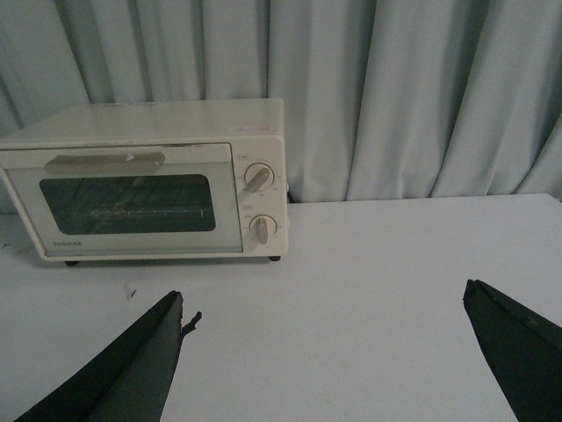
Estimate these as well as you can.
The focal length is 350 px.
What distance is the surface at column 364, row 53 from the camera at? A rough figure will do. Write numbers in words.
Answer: Four hundred ninety-four millimetres.
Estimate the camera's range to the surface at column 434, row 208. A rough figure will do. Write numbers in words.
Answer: Six hundred sixty millimetres.
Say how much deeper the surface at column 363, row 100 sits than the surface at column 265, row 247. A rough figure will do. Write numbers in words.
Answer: Seventy-eight millimetres.
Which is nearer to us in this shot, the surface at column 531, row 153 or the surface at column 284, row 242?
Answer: The surface at column 284, row 242.
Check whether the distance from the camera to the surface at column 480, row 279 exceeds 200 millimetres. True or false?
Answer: True.
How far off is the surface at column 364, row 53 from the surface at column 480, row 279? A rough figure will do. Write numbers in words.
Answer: Three hundred fifty-nine millimetres.
